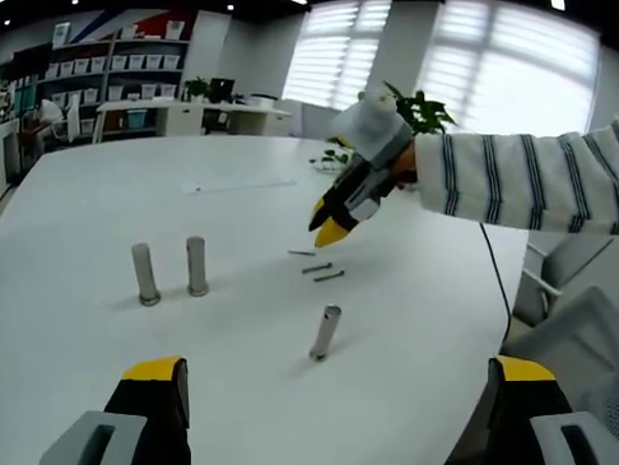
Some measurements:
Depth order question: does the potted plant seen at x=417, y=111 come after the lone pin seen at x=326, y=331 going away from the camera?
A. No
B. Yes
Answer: B
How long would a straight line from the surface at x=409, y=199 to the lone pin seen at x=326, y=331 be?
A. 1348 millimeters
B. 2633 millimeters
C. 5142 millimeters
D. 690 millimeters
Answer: D
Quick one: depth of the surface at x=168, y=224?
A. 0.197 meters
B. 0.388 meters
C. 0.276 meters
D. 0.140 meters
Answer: B
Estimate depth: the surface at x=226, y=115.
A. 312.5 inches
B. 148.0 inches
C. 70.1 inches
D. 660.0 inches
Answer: B
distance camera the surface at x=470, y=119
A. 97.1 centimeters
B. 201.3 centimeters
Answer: B
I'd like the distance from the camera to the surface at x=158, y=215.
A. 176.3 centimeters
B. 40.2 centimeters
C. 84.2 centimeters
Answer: B
